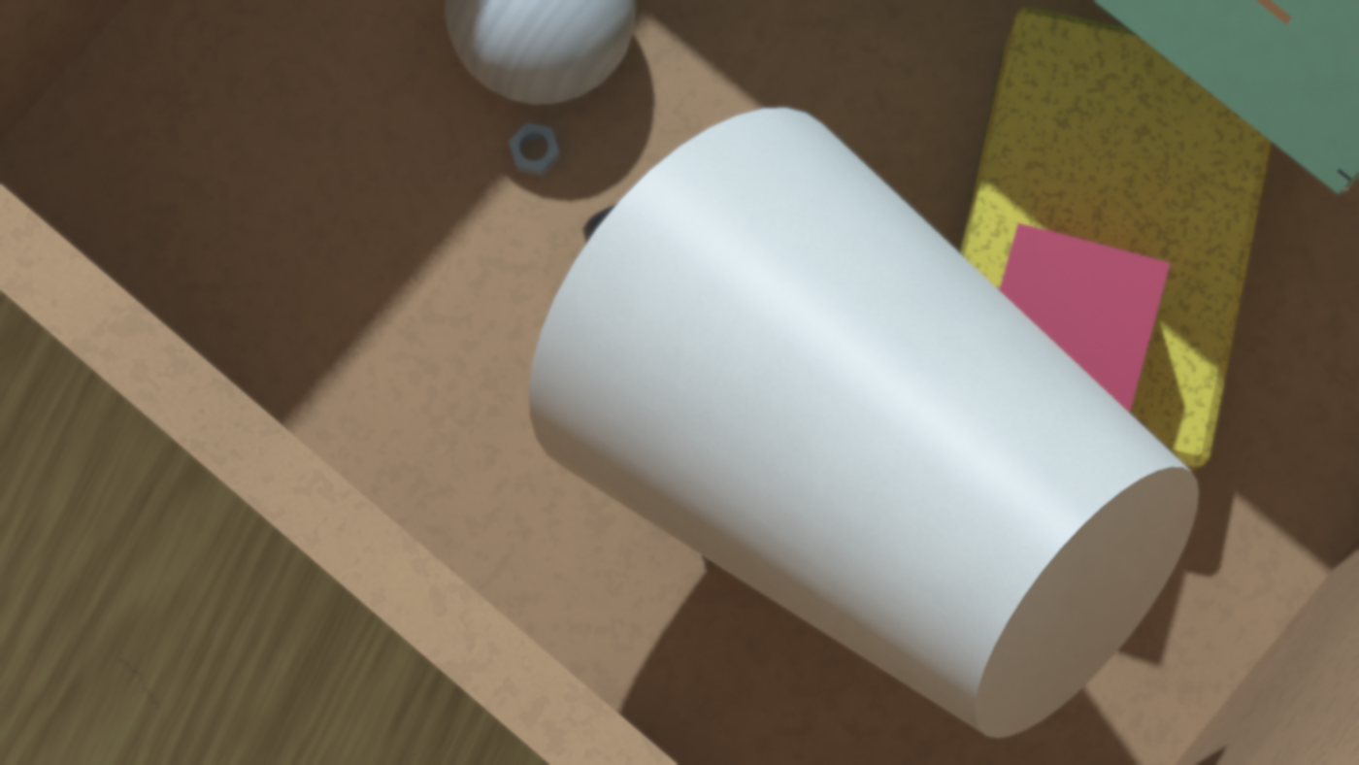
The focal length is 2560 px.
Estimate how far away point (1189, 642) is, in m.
0.534
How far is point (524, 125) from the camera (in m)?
0.549
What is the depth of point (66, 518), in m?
0.544
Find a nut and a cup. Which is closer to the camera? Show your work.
Nut: pixel (530, 134), depth ≈ 55.0 cm
Cup: pixel (857, 423), depth ≈ 42.5 cm
Comparison: 42.5 < 55.0
Closer to the camera: cup
